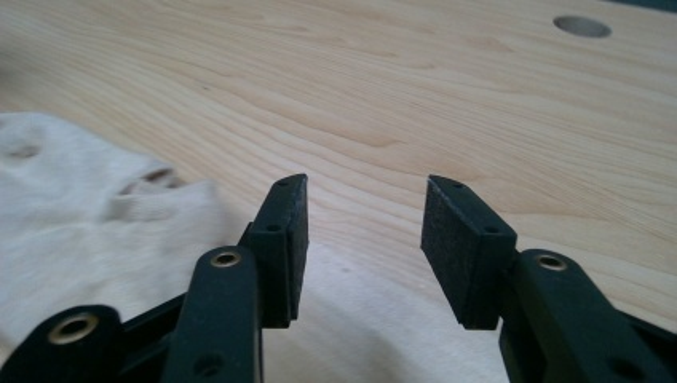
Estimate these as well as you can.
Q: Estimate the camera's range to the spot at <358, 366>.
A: I'd estimate 121 millimeters.
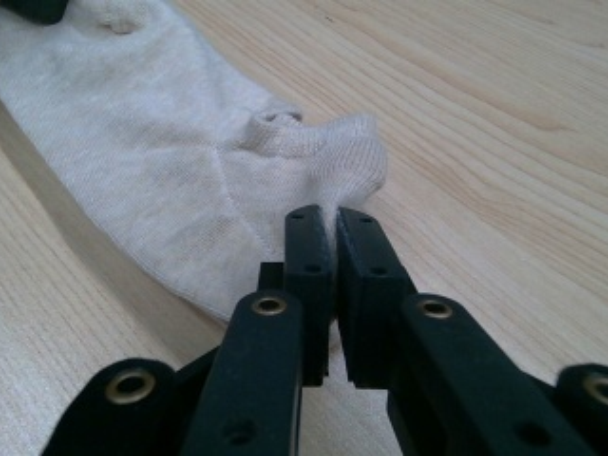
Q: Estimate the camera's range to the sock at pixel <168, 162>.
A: I'd estimate 133 millimeters.
